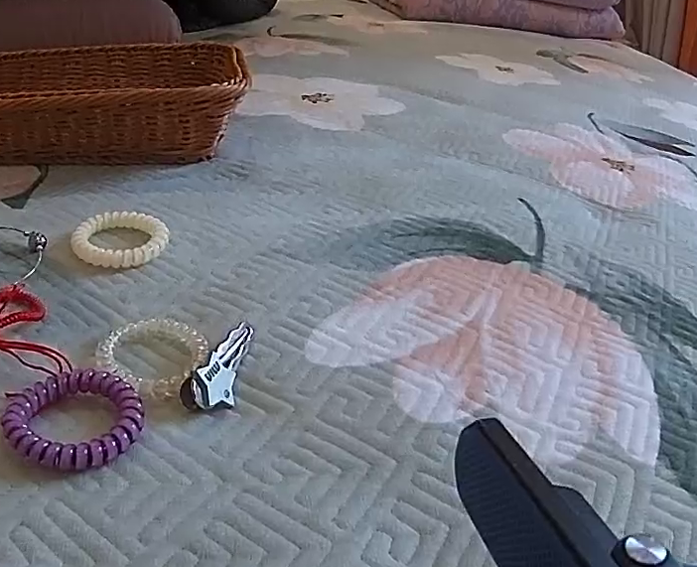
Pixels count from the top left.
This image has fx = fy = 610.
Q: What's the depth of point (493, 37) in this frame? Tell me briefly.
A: 1145 mm from the camera.
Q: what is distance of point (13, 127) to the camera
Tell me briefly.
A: Roughly 390 mm from the viewpoint.
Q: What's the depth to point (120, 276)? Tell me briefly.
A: 307 mm, roughly.
